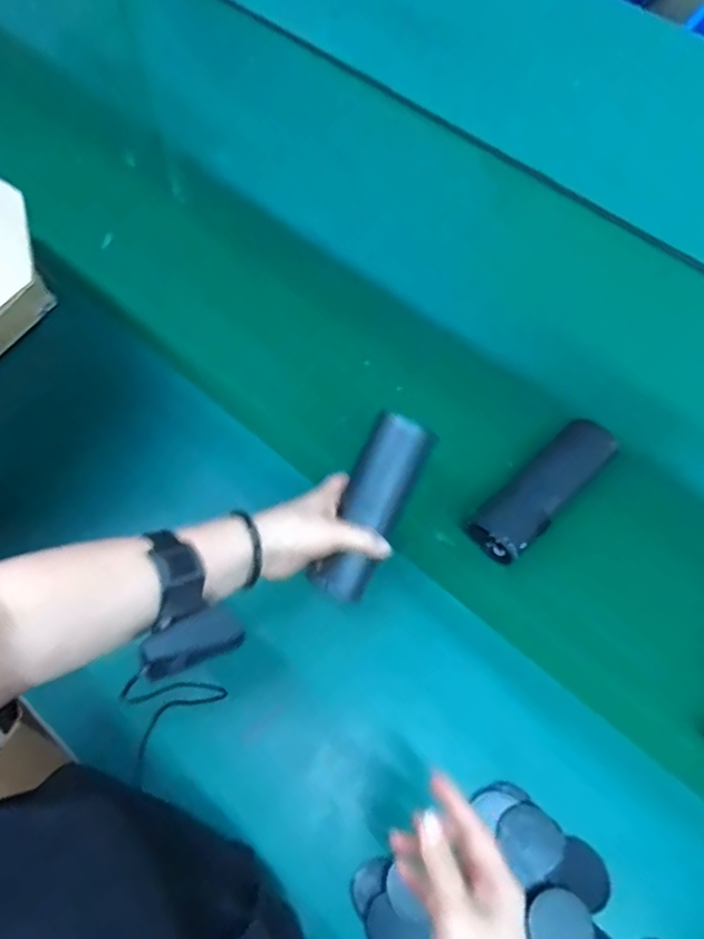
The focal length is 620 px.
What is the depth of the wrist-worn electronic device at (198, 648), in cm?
42.6
